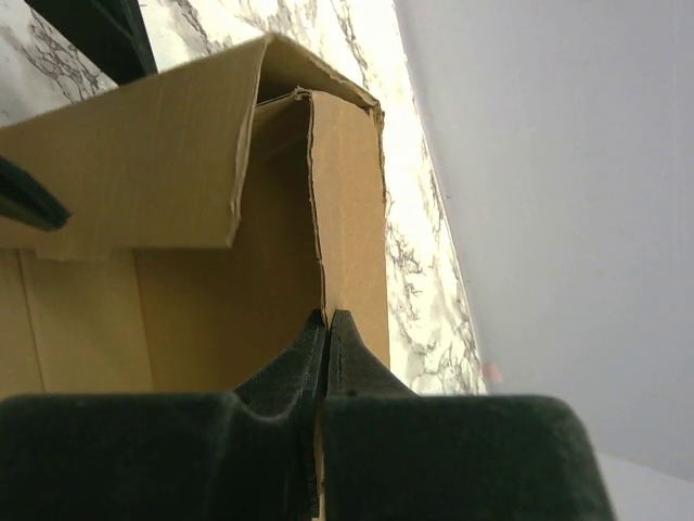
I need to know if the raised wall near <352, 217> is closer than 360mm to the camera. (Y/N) Y.
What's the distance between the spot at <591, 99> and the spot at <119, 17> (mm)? 396mm.
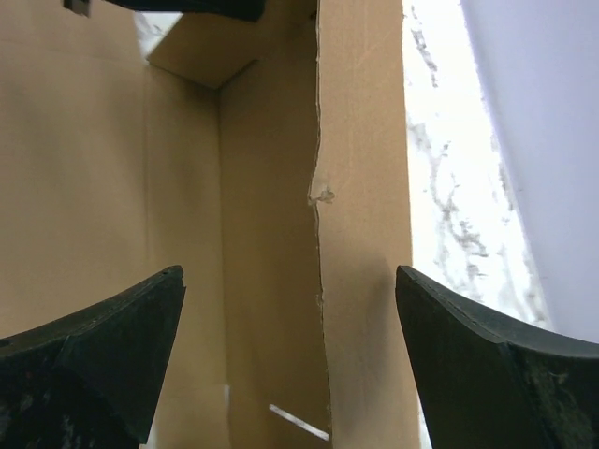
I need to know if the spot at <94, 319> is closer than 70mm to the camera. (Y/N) N.
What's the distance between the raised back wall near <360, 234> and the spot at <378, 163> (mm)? 34mm.
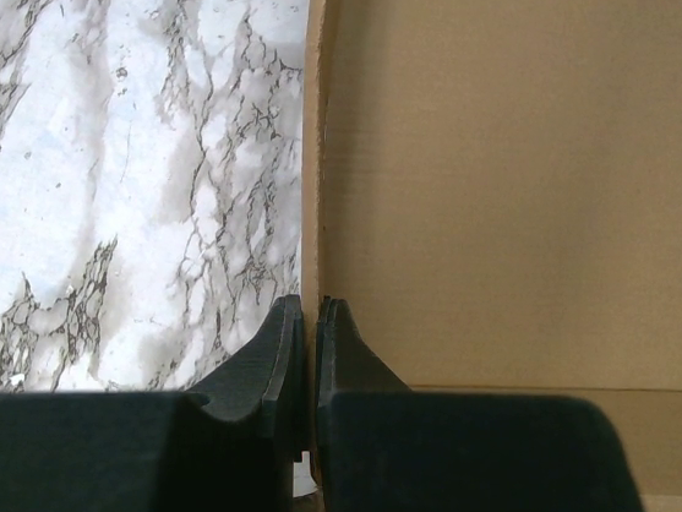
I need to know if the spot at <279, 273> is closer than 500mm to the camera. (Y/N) Y.
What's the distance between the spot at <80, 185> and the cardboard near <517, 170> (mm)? 238mm.
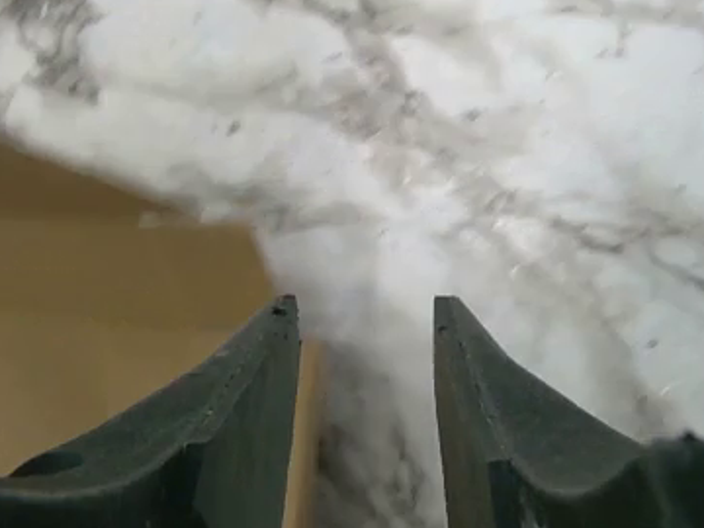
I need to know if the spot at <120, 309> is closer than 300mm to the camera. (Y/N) N.
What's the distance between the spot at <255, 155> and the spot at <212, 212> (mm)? 38mm.
